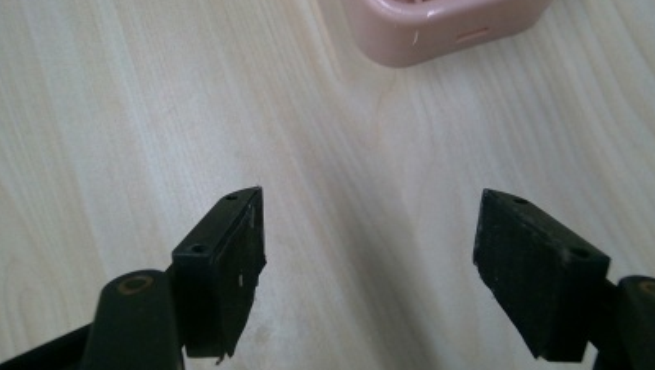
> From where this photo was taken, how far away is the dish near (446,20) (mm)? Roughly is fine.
123
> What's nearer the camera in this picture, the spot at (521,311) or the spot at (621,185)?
spot at (521,311)
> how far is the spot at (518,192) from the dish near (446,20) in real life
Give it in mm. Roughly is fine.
75
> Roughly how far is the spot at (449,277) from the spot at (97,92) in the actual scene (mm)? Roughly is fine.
175
